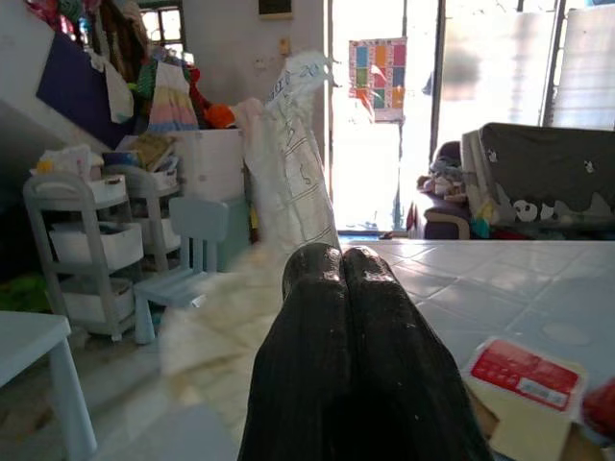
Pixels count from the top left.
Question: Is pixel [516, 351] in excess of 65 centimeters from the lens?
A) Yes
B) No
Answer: B

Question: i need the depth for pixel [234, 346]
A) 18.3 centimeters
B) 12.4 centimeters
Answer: B

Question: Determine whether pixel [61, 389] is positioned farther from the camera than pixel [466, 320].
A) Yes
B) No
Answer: A

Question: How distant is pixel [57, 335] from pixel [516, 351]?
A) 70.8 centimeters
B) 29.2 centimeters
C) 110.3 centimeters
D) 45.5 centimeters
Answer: C

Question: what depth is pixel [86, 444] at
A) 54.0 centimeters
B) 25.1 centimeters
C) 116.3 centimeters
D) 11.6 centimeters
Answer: C

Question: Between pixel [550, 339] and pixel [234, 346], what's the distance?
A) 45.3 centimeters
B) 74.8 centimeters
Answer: A

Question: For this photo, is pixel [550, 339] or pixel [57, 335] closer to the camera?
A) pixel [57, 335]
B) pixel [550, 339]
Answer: B

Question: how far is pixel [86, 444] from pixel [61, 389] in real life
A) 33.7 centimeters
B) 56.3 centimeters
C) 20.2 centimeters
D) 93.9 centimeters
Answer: C

